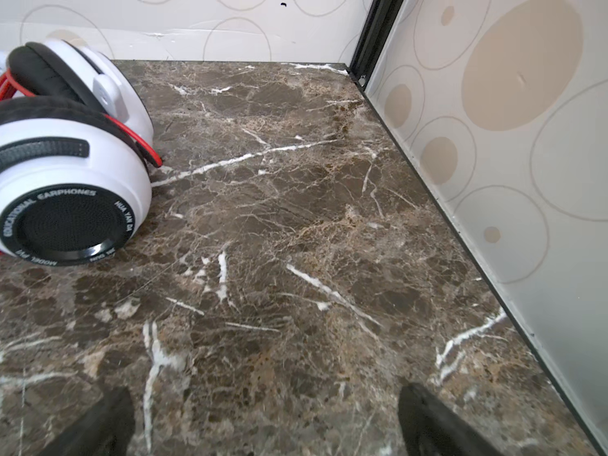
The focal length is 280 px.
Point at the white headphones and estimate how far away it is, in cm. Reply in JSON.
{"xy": [45, 196], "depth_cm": 14.0}
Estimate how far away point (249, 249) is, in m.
0.23
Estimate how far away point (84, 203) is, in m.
0.16
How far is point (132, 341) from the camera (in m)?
0.18
